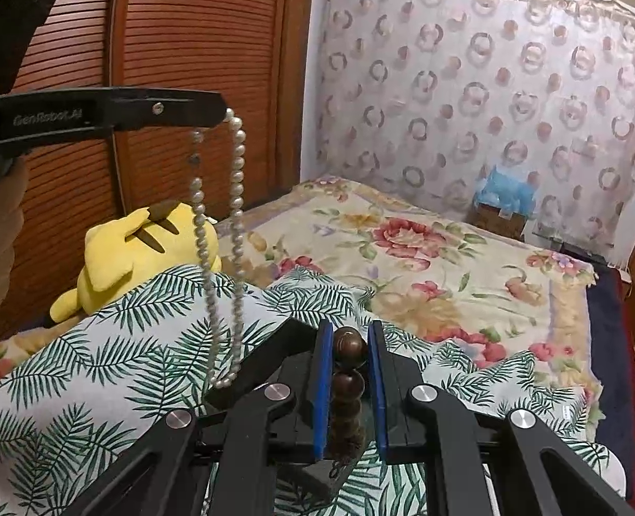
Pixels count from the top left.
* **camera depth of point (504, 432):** 60 mm
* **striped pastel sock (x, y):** no striped pastel sock visible
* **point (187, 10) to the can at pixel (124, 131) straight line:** not found
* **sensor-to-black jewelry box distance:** 308 mm
